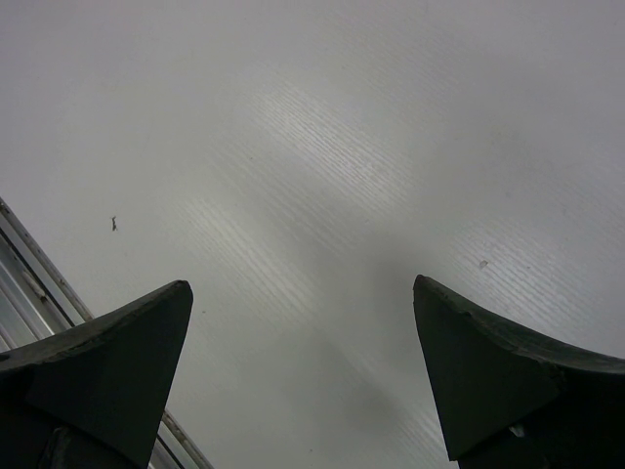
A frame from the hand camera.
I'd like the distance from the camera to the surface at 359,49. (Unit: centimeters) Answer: 27.2 cm
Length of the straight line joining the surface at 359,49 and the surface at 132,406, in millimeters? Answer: 259 mm
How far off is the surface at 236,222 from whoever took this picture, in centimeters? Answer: 29.0 cm
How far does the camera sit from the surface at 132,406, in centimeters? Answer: 10.1 cm
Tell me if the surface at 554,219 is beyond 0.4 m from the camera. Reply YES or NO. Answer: NO
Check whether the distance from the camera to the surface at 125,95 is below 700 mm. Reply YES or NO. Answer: YES
